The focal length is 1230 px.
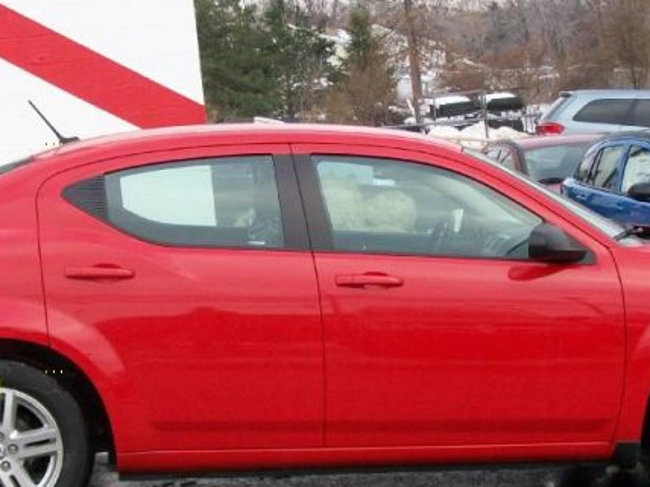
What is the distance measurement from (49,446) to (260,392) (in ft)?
2.91

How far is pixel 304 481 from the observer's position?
603 cm

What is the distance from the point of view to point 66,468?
16.3ft

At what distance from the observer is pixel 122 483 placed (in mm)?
6079

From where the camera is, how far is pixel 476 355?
16.3 feet

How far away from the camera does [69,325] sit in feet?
16.2

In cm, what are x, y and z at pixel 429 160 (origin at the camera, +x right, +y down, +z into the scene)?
(44, -36, 524)

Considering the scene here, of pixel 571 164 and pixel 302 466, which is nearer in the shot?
pixel 302 466

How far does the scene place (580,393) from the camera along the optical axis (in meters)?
4.99

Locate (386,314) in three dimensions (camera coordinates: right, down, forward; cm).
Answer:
(25, 29, 495)

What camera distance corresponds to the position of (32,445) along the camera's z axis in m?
4.98

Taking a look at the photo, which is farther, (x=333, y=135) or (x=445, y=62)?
(x=445, y=62)

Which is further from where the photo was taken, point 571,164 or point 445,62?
point 445,62

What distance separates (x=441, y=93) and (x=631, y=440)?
39.1 metres

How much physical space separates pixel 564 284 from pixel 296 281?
43.1 inches

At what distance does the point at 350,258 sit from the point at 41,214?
1.28 metres

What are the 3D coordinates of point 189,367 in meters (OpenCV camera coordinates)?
(-0.55, 0.50, 4.94)

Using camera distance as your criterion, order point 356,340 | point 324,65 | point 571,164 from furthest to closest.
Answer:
1. point 324,65
2. point 571,164
3. point 356,340

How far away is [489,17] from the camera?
47315mm

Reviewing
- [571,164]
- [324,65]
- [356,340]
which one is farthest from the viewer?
[324,65]

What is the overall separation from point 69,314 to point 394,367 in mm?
1323

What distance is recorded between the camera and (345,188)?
5193 mm

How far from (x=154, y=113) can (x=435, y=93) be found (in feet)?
110
